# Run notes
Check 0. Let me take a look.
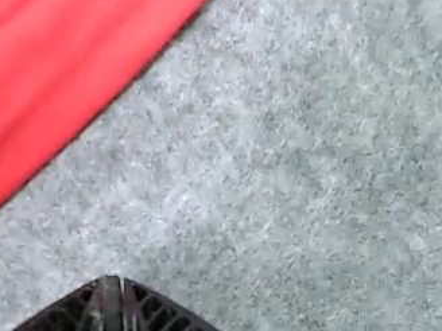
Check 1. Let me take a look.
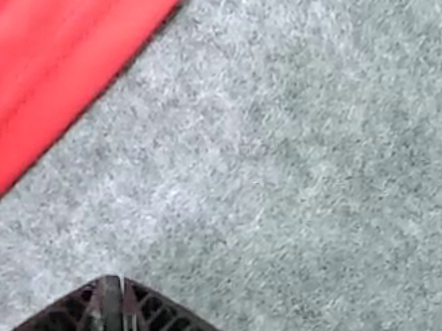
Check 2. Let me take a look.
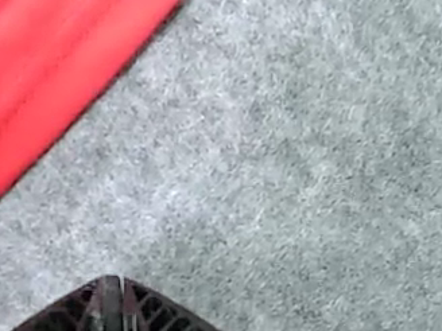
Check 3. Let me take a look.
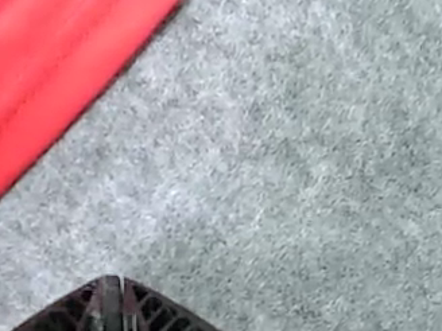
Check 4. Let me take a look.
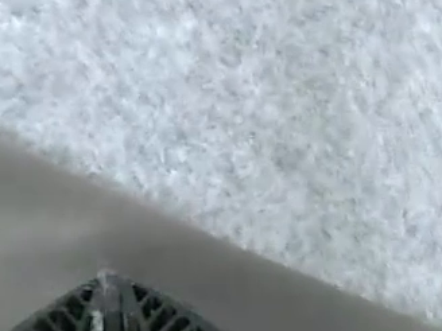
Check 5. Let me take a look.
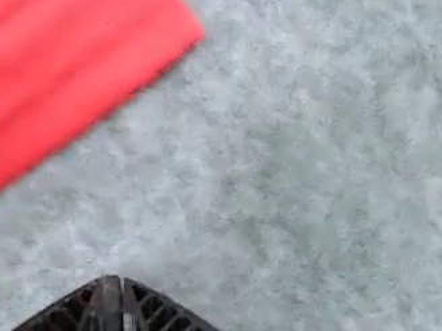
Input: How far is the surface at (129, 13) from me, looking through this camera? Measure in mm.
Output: I'd say 152 millimetres.
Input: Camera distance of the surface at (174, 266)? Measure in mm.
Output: The surface at (174, 266) sits about 158 millimetres away.
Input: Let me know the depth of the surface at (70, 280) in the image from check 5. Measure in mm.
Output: I'd say 147 millimetres.
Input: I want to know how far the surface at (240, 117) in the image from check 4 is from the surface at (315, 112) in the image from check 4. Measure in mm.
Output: Best guess: 23 millimetres.
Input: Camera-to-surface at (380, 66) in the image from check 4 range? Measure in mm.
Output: It's about 180 millimetres away.
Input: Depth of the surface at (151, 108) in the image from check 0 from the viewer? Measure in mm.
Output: Somewhere near 160 millimetres.
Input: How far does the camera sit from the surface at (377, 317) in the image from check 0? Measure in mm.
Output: 178 millimetres from the camera.
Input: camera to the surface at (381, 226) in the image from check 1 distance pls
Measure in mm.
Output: Estimated at 179 millimetres.
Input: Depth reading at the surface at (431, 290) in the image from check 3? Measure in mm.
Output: Estimated at 184 millimetres.
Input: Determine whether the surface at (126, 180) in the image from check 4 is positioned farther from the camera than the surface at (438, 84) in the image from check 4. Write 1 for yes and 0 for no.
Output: 0
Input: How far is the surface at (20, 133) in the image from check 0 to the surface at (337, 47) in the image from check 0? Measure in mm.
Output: Just about 91 millimetres.
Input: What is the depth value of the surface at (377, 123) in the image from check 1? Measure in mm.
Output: 180 millimetres or so.
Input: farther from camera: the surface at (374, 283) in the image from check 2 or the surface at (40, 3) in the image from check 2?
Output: It would be the surface at (374, 283) in the image from check 2.
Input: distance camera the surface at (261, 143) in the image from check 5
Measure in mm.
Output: Estimated at 171 millimetres.
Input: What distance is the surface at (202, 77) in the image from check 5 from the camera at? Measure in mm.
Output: That's 165 millimetres.
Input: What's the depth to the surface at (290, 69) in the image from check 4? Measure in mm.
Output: I'd say 167 millimetres.
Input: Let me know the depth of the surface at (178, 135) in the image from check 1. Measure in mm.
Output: The camera is 162 millimetres from the surface at (178, 135) in the image from check 1.
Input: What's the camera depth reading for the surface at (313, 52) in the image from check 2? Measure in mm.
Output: Depth: 175 millimetres.
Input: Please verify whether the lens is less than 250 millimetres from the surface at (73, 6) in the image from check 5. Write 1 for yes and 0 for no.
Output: 1
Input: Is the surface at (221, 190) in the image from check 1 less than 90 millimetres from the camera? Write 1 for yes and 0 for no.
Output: 0
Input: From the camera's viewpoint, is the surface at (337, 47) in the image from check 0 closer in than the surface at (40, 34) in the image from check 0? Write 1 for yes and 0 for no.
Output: 0
